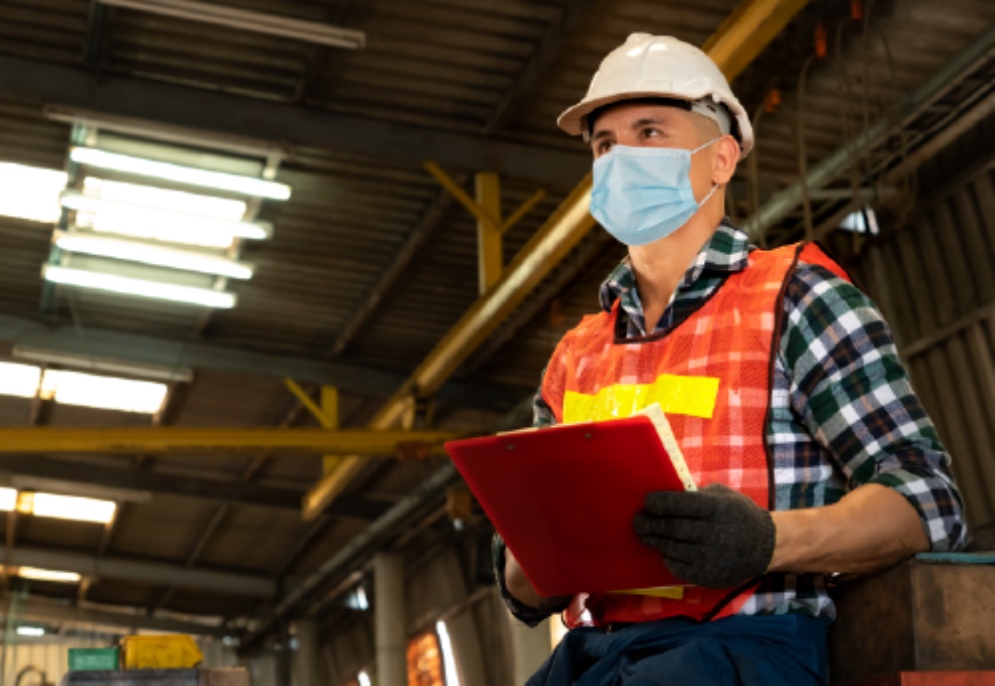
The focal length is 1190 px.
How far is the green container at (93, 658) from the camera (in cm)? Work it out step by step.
Endpoints: (68, 659), (119, 658)
Real span ≈ 30.8 cm
Apparent span = √((119 - 68)² + (659 - 658)²) = 51 px
Distance from the camera = focal length × real span / apparent span = 1190 × 30.8 / 51 = 718.7 cm
